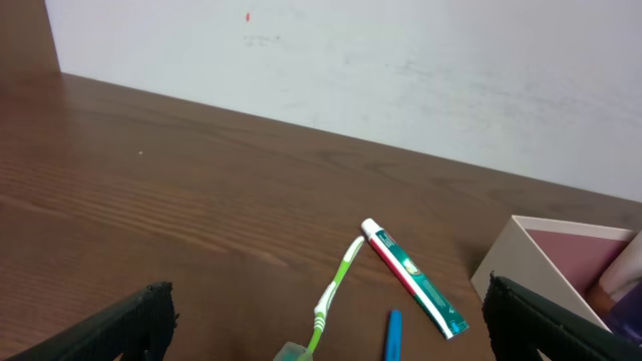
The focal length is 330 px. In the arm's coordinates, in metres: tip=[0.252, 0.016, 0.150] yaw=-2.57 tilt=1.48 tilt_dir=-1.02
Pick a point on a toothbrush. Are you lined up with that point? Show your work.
Toothbrush: at (322, 309)
Where the gripper would land if lowered vertically: below the image
Gap right in the image ≈ 0.034 m
Gap up in the image ≈ 0.116 m
Image right, in the arm's axes = (cos(yaw), sin(yaw)) = (cos(-2.57), sin(-2.57)) = (-0.841, -0.541)
Image up, in the arm's axes = (-sin(yaw), cos(yaw)) = (0.541, -0.841)
Move = gap right × image right + gap up × image up = 0.034 × (-0.841, -0.541) + 0.116 × (0.541, -0.841) = (0.034, -0.116) m
Target = tip + move = (0.252, 0.016) + (0.034, -0.116) = (0.286, -0.100) m
Length of the move = √(0.034² + (-0.116)²) = 0.121 m
Lined up (within 0.02 m)? 0.121 ≥ 0.02, so no
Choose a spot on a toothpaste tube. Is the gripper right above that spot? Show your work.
Toothpaste tube: at (433, 302)
Where the gripper would land if lowered vertically: below the image
Gap right in the image ≈ 0.138 m
Gap up in the image ≈ 0.133 m
Image right, in the arm's axes = (cos(yaw), sin(yaw)) = (cos(-2.57), sin(-2.57)) = (-0.841, -0.541)
Image up, in the arm's axes = (-sin(yaw), cos(yaw)) = (0.541, -0.841)
Move = gap right × image right + gap up × image up = 0.138 × (-0.841, -0.541) + 0.133 × (0.541, -0.841) = (-0.044, -0.187) m
Target = tip + move = (0.252, 0.016) + (-0.044, -0.187) = (0.208, -0.171) m
Length of the move = √((-0.044)² + (-0.187)²) = 0.192 m
Lined up (within 0.02 m)? 0.192 ≥ 0.02, so no
